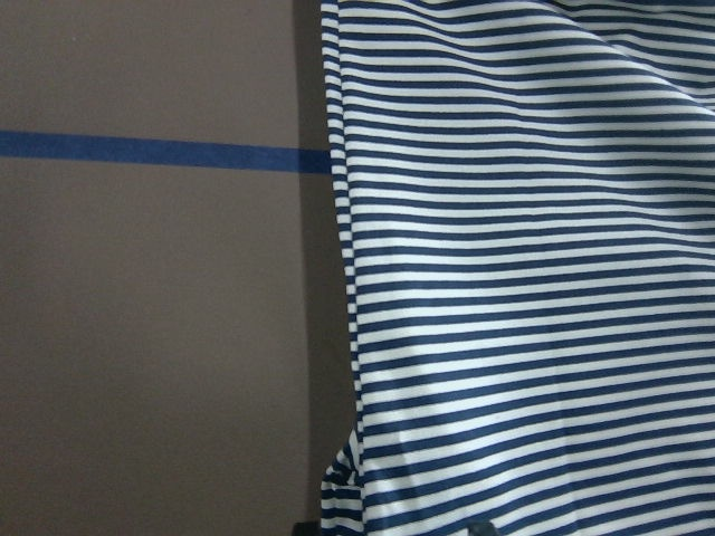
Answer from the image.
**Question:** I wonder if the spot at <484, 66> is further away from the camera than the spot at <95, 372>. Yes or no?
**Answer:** Yes

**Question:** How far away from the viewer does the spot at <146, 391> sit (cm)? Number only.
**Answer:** 18.3

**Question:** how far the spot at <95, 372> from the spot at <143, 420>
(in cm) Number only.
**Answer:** 2.4

